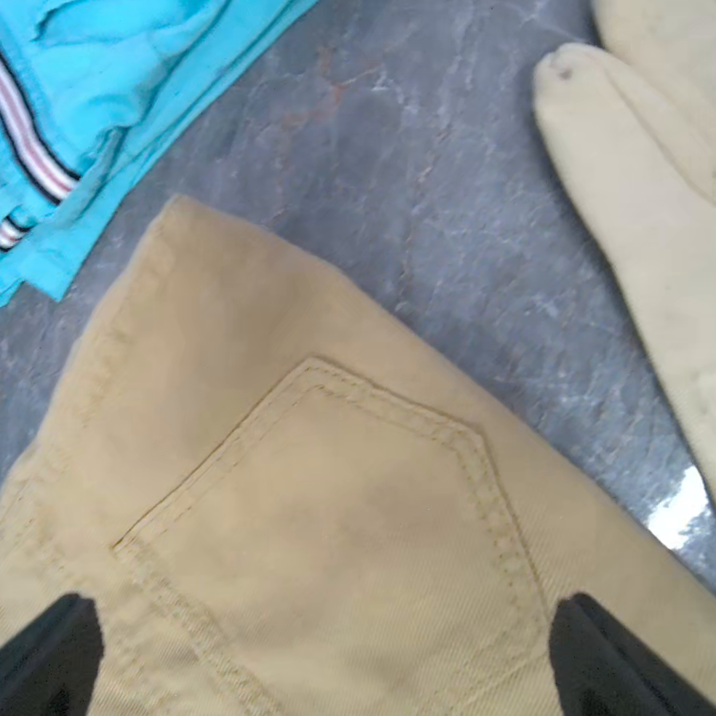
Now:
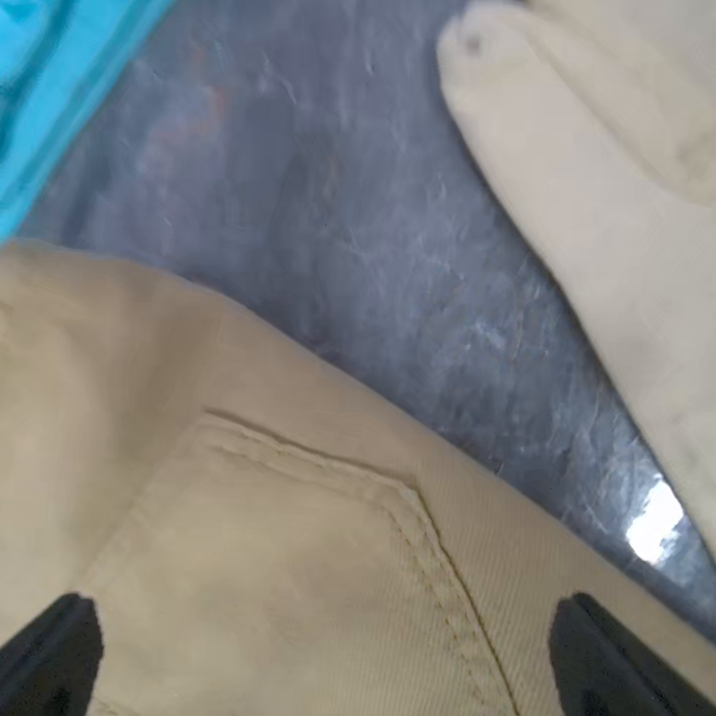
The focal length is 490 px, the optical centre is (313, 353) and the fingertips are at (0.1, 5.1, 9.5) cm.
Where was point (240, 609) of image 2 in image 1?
[315, 523]
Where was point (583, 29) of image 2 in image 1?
[648, 74]
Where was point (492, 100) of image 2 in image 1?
[576, 117]
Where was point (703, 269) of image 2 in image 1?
out of view
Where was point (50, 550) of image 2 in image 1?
[164, 455]
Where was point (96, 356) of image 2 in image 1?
[235, 297]
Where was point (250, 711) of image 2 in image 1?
[314, 610]
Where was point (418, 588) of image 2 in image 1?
[474, 515]
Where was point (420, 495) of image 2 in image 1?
[485, 440]
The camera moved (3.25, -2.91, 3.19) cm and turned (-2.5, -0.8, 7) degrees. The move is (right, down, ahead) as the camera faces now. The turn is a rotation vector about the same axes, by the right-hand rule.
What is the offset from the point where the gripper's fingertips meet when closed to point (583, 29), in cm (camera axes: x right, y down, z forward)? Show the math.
Same point in image 1: (648, 74)
Lens distortion: small
Corrected for the turn = (648, 74) rotated by (2.5, 0.8, -7) degrees = (628, 1)
Parallax in x = 628 - 583 = 45 px
Pixels from centre = 628 - 313 = 315 px
Depth = (focal length * move right - pixels from centre * move ahead) / parallax = (490 * 3.25 - 315 * 3.19) / 45 = (1592.5 - 1004.85) / 45 = 587.65 / 45 = 13.1 cm
Right of the camera ≈ 7.3 cm
Down from the camera ≈ -8.1 cm
Offset = (right, down, depth) - fingertips = (7.3, -8.1, 13.1) - (0.1, 5.1, 9.5) = (7.2, -13.2, 3.6) cm
Would the fingertips close on that exact spot? no
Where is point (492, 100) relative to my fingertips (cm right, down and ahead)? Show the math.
Same point in image 1: (576, 117)
Lens distortion: small
Corrected for the turn = (576, 117) rotated by (2.5, 0.8, -7) degrees = (558, 56)
Parallax in x = 558 - 492 = 66 px
Pixels from centre = 558 - 313 = 245 px
Depth = (focal length * move right - pixels from centre * move ahead) / parallax = (490 * 3.25 - 245 * 3.19) / 66 = (1592.5 - 781.55) / 66 = 810.95 / 66 = 12.3 cm
Right of the camera ≈ 4.5 cm
Down from the camera ≈ -5.9 cm
Offset = (right, down, depth) - fingertips = (4.5, -5.9, 12.3) - (0.1, 5.1, 9.5) = (4.4, -11.0, 2.8) cm
Would the fingertips close on that exact spot? no
